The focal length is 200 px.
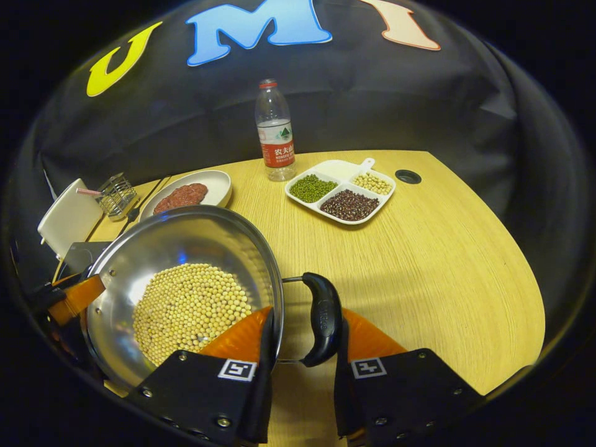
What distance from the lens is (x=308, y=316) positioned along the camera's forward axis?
181mm

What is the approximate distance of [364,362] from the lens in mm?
62

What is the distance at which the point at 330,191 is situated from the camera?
311 millimetres

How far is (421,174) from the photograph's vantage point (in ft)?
1.150

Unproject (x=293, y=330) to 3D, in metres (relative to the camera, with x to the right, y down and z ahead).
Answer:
(-0.004, 0.119, 0.170)

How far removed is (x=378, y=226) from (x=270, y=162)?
0.755 ft

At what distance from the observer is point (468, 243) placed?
0.209m

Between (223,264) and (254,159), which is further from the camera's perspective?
(254,159)

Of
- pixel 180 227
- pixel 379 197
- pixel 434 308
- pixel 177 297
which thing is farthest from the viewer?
pixel 379 197

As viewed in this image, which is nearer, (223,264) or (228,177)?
(223,264)

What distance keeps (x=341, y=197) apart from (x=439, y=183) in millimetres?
226

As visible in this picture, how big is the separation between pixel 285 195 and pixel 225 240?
0.543 ft

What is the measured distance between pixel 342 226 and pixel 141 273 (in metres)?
0.299

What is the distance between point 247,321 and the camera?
0.112m

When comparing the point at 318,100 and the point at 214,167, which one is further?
the point at 214,167

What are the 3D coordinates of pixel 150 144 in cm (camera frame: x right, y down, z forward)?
(-42.9, -26.6, 41.8)

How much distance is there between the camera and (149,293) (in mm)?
199

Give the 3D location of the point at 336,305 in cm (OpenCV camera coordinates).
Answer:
(2.5, 6.1, 12.1)

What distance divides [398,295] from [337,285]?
6.9 cm

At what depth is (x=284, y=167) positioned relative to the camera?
1.187 ft

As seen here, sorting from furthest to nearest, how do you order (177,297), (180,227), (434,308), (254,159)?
(254,159), (180,227), (177,297), (434,308)

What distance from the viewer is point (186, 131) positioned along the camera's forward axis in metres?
0.412

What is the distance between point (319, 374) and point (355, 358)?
103mm
